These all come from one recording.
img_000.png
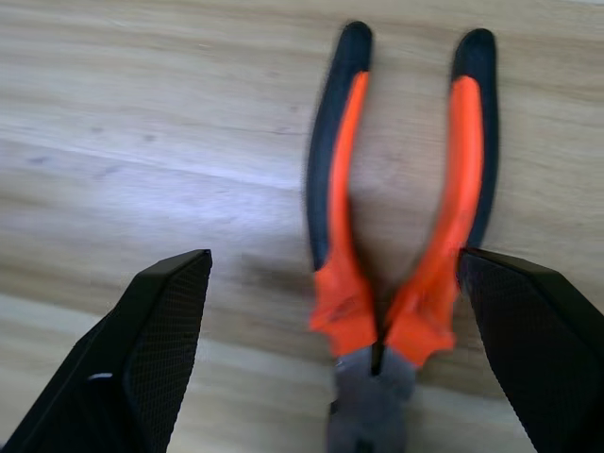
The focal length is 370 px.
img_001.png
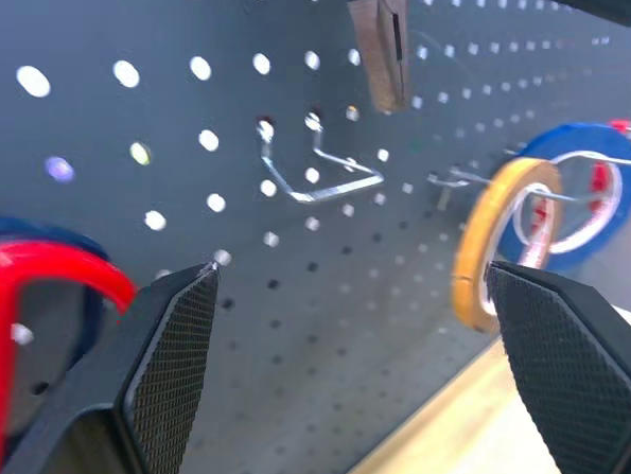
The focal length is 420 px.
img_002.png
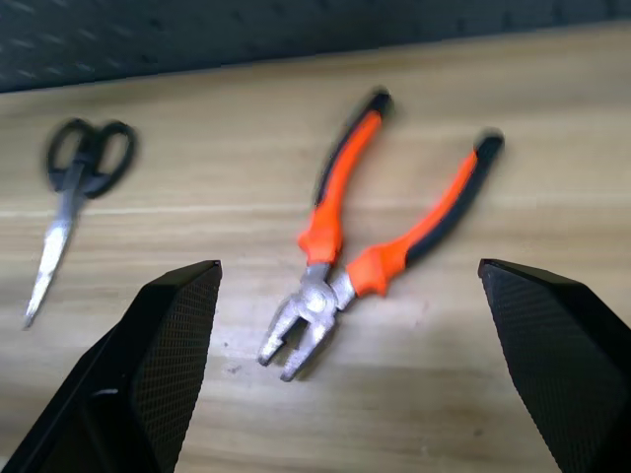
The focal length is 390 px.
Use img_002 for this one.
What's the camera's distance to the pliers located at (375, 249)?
Seen from the camera, the pliers located at (375, 249) lie at a depth of 18.7 cm.
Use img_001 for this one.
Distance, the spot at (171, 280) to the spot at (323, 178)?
Measured point to point, the spot at (171, 280) and the spot at (323, 178) are 10.4 cm apart.
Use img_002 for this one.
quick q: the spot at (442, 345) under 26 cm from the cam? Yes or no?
yes
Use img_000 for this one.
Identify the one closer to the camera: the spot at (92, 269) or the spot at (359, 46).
When the spot at (92, 269) and the spot at (359, 46) are compared by distance to the camera, the closer is the spot at (359, 46).
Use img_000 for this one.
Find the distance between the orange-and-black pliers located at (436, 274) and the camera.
The distance from the camera to the orange-and-black pliers located at (436, 274) comes out to 11.0 cm.
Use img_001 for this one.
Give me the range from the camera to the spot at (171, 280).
The distance from the camera to the spot at (171, 280) comes out to 8.9 cm.
